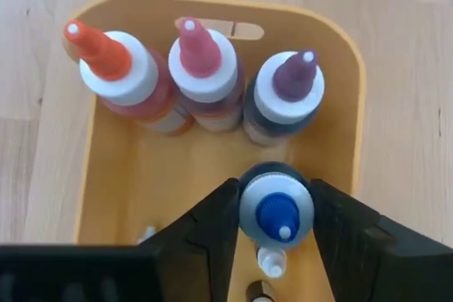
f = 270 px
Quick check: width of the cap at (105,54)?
0.012 metres.
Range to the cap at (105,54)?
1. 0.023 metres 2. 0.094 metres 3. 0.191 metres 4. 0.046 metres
2
